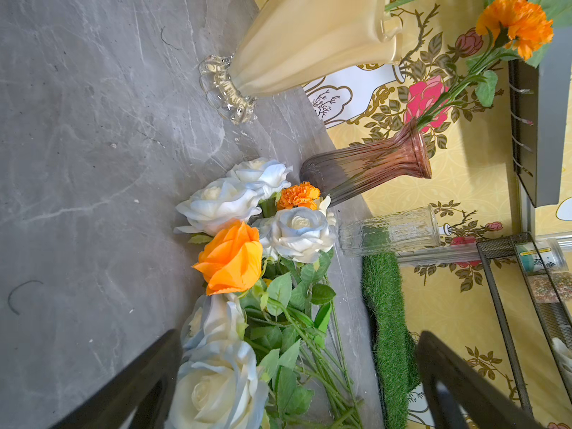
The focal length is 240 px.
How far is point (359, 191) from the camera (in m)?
0.443
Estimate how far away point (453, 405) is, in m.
0.079
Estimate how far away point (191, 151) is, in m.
0.284
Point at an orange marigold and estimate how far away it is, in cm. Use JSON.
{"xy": [520, 15], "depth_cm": 24.9}
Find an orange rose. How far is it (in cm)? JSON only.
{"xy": [230, 260], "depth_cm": 20.4}
